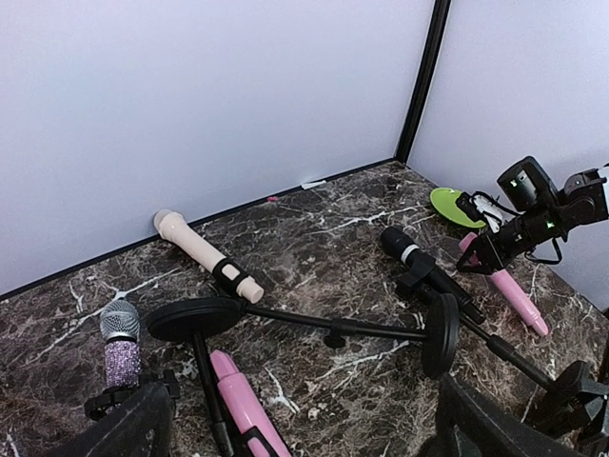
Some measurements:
Question: Aligning with the pink microphone near column 250, row 418. Lateral correction? Vertical correction?
Answer: Slide 0.048 m to the left and 0.195 m down.

Question: In which direction and by how much should the end effector translate sideways to align with the purple glitter microphone near column 119, row 326?
Answer: 0.197 m to the left or so.

Question: How far is it, along the gripper's heading, from the fingertips to the pink microphone near column 250, row 418?
Answer: Something like 0.119 m.

Question: What's the forward offset of the purple glitter microphone near column 119, row 326 from the fingertips along the tool axis?
Answer: Something like 0.177 m.

